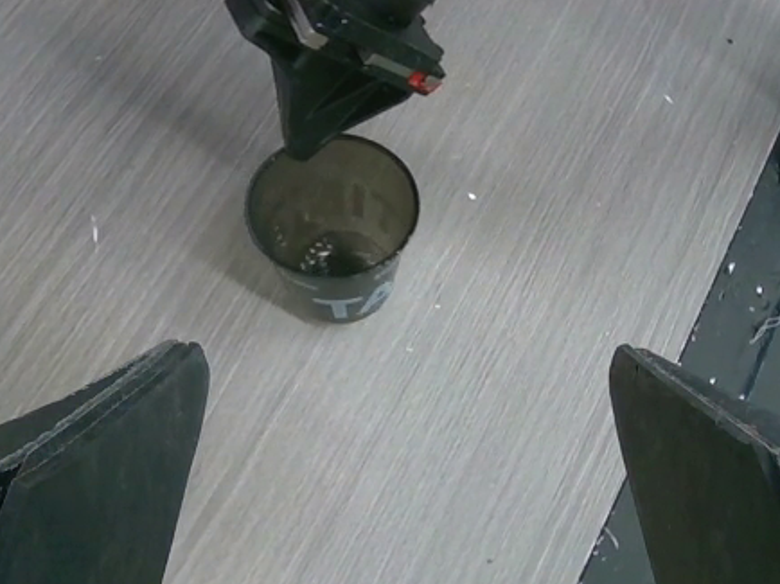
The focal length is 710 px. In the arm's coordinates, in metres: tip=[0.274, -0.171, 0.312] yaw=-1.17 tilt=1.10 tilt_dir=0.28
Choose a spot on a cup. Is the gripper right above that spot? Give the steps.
Cup: at (331, 216)
Where the gripper would land: (297, 403)
Error right in the image ≈ 0.015 m
Error up in the image ≈ 0.109 m
Image right, in the arm's axes = (cos(yaw), sin(yaw)) = (cos(-1.17), sin(-1.17)) = (0.390, -0.921)
Image up, in the arm's axes = (-sin(yaw), cos(yaw)) = (0.921, 0.390)
Move = error right * image right + error up * image up = 0.015 * (0.390, -0.921) + 0.109 * (0.921, 0.390) = (0.106, 0.029) m
New position = tip + move = (0.274, -0.171) + (0.106, 0.029) = (0.380, -0.142) m
Distance to move = sqrt(0.106^2 + 0.029^2) = 0.110 m
Lined up (within 0.02 m)? 0.110 >= 0.02, so no
